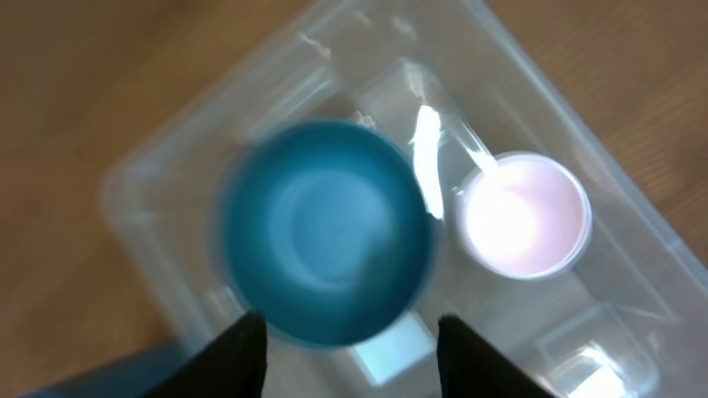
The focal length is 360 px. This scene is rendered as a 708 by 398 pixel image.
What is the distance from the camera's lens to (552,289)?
325mm

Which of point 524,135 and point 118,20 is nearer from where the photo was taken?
point 524,135

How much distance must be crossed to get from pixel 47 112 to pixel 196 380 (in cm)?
54.3

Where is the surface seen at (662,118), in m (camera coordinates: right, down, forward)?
(0.273, -0.073, 0.317)

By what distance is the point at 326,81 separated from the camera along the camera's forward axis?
37.9 centimetres

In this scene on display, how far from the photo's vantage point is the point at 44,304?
1.412 ft

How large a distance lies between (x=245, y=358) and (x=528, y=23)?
38.6cm

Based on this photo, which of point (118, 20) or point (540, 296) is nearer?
point (540, 296)

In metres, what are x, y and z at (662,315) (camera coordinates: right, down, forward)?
(0.265, 0.100, 0.308)

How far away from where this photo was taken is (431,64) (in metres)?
0.358

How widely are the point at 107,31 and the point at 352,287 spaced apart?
1.402ft

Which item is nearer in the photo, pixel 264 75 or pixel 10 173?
pixel 264 75

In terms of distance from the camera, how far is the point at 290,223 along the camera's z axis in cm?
33.6

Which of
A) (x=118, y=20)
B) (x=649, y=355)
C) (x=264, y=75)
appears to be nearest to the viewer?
(x=649, y=355)

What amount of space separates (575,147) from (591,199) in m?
0.050

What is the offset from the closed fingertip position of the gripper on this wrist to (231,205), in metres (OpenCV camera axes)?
(-0.098, -0.030, 0.190)

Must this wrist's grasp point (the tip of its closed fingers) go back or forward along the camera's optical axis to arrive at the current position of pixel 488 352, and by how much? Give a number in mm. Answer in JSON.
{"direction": "back", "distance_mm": 24}

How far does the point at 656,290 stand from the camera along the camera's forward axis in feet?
1.017

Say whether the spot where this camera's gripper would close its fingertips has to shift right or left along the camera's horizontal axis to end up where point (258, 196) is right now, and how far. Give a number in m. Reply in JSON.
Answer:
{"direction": "left", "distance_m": 0.082}

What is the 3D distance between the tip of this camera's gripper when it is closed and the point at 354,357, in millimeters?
286

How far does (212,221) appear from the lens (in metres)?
0.394

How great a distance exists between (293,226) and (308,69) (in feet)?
0.562

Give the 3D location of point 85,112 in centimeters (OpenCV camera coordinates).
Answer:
(-33.2, -10.8, 43.6)

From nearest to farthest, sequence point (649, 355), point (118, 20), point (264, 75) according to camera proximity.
point (649, 355), point (264, 75), point (118, 20)

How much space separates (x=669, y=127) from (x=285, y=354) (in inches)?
16.51

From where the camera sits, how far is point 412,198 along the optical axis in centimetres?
29.8

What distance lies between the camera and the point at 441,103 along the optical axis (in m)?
0.354
